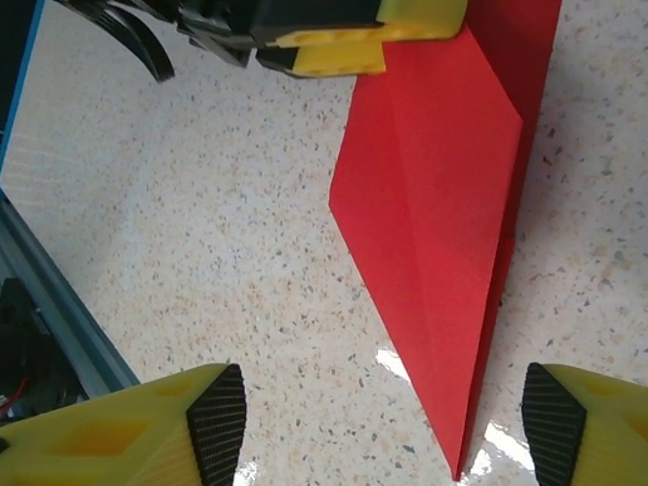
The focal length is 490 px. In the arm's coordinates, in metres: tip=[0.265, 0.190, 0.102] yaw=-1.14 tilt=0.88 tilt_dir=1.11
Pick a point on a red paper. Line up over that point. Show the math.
Red paper: at (427, 186)
Going straight down, the gripper lands at: (553, 346)
Gap right in the picture ≈ -0.035 m
Gap up in the picture ≈ 0.058 m
Picture right, in the arm's axes = (cos(yaw), sin(yaw)) = (cos(-1.14), sin(-1.14)) = (0.418, -0.909)
Picture up, in the arm's axes = (-sin(yaw), cos(yaw)) = (0.909, 0.418)
Move = gap right × picture right + gap up × picture up = -0.035 × (0.418, -0.909) + 0.058 × (0.909, 0.418) = (0.038, 0.056) m
Target = tip + move = (0.265, 0.190) + (0.038, 0.056) = (0.303, 0.246) m
Distance to move = √(0.038² + 0.056²) = 0.068 m
Already lined up (within 0.02 m)? 0.068 ≥ 0.02, so no
